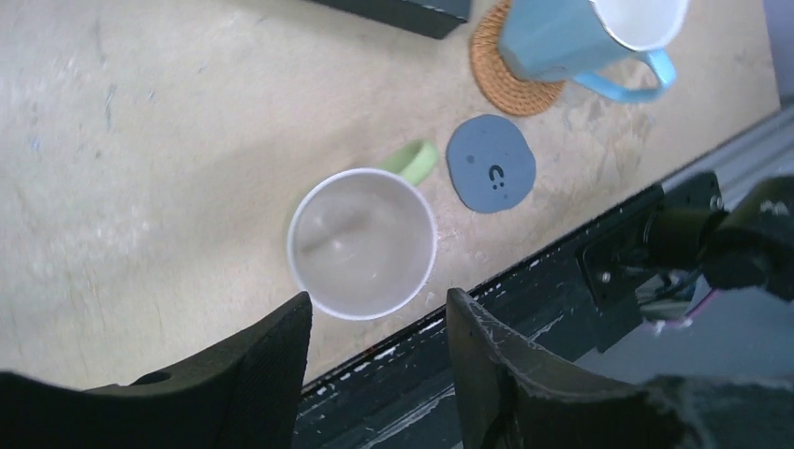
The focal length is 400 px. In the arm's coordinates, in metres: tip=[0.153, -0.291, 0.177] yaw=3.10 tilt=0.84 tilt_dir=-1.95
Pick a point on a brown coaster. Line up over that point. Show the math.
Brown coaster: pixel (520, 97)
Where the gripper would land: (317, 250)
Gap right in the picture ≈ 0.174 m
Gap up in the picture ≈ 0.128 m
Picture right, in the arm's axes = (cos(yaw), sin(yaw)) = (cos(3.10), sin(3.10)) = (-0.999, 0.042)
Picture up, in the arm's axes = (-sin(yaw), cos(yaw)) = (-0.042, -0.999)
Move = gap right · picture right + gap up · picture up = 0.174 · (-0.999, 0.042) + 0.128 · (-0.042, -0.999) = (-0.179, -0.121) m
New position = tip + move = (0.153, -0.291) + (-0.179, -0.121) = (-0.026, -0.412) m
Distance to move = √((-0.179)² + (-0.121)²) = 0.216 m
Lined up before the move (within 0.02 m)? 0.216 ≥ 0.02, so no
